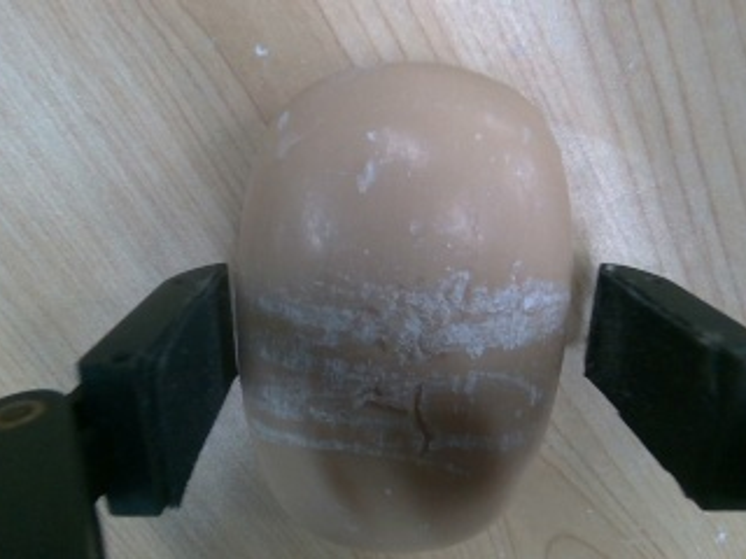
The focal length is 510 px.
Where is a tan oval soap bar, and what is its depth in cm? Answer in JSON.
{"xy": [404, 234], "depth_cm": 6.8}
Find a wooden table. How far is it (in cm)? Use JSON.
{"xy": [31, 140], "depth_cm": 9.7}
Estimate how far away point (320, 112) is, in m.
0.07
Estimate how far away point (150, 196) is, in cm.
10.0
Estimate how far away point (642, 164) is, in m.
0.10
